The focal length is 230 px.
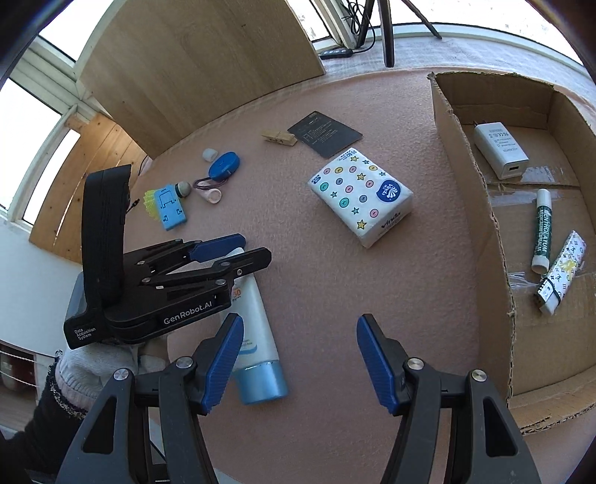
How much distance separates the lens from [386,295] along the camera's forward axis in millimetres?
158

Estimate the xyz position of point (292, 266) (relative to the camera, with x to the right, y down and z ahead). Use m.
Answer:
(-0.006, 0.007, 0.203)

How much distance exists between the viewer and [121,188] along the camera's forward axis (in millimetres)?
90

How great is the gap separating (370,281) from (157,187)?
0.502 metres

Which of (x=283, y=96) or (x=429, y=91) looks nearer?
(x=429, y=91)

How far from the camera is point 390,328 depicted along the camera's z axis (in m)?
0.150

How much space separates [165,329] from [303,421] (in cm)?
12.7

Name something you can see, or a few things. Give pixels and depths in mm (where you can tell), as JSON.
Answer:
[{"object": "patterned tube", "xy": [563, 272]}, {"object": "cardboard box", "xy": [481, 209], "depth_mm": 99}, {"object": "tissue pack", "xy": [360, 196], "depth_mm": 162}, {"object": "green lip balm", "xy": [542, 229]}, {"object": "white charger", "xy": [501, 149]}]

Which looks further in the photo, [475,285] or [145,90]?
[145,90]

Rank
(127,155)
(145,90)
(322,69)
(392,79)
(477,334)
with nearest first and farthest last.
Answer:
1. (477,334)
2. (392,79)
3. (322,69)
4. (145,90)
5. (127,155)

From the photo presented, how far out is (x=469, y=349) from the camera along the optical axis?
0.382 feet

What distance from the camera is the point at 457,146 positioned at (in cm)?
11.9

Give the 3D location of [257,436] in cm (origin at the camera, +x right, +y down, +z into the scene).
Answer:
(-3.8, 16.2, 16.2)

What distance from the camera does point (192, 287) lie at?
0.432 ft

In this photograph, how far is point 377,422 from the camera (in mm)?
128

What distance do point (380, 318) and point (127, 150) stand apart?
0.823 m

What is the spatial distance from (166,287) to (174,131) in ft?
1.695

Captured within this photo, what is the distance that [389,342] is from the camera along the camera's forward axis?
87 millimetres
